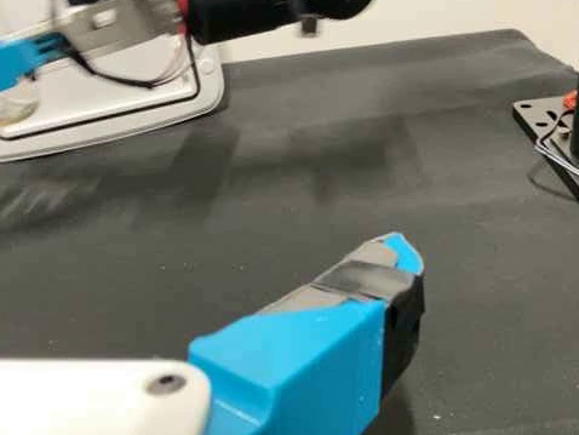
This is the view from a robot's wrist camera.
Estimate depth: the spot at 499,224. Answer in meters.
0.353
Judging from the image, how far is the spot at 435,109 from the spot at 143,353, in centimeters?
37.7
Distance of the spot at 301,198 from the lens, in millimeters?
422
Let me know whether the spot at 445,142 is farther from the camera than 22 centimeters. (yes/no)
Yes
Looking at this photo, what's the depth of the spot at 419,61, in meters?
0.686
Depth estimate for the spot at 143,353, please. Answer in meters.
0.300
